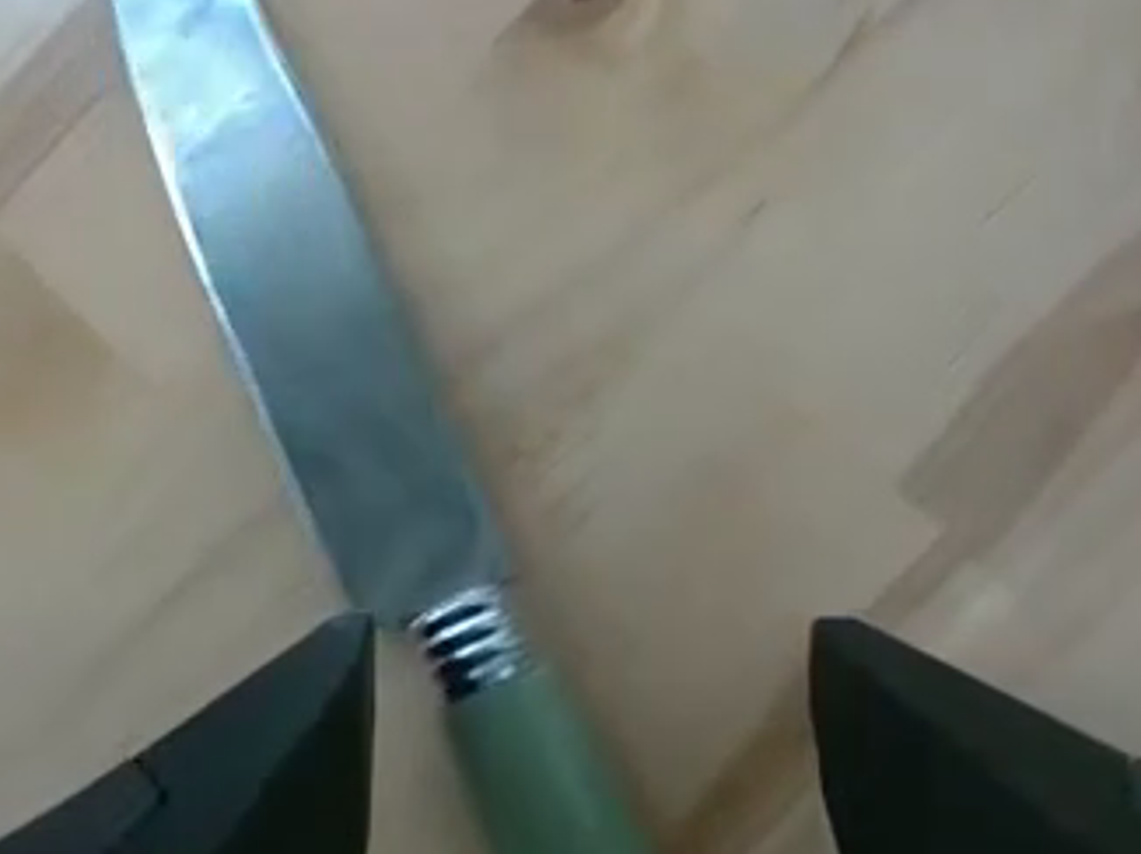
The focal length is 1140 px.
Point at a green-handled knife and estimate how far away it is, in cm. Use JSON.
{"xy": [411, 526], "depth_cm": 12.0}
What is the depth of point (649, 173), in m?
0.12
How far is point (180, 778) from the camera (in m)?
0.07
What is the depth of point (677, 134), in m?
0.12
